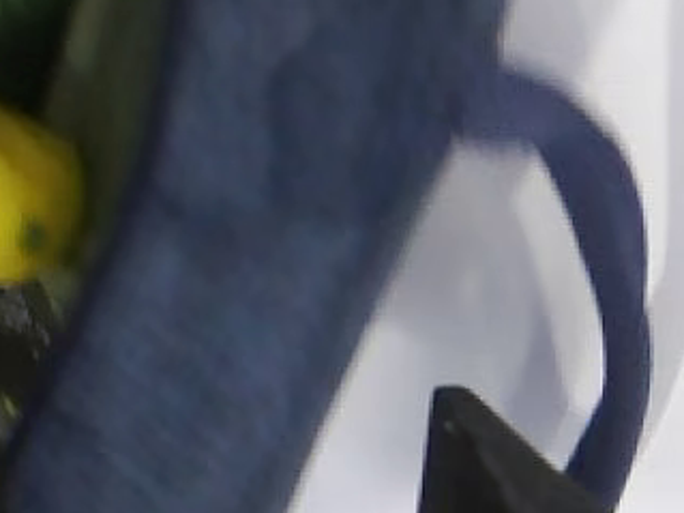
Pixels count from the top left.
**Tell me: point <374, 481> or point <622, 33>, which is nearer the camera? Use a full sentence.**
When point <374, 481> and point <622, 33> are compared by distance to the camera, the closer is point <622, 33>.

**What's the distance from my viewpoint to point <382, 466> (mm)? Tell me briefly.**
The scene depth at point <382, 466> is 304 mm.

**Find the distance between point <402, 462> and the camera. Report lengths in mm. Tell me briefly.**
The camera sees point <402, 462> at a depth of 301 mm.

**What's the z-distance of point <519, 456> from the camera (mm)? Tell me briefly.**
The camera is separated from point <519, 456> by 104 mm.

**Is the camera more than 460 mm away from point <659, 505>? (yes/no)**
no

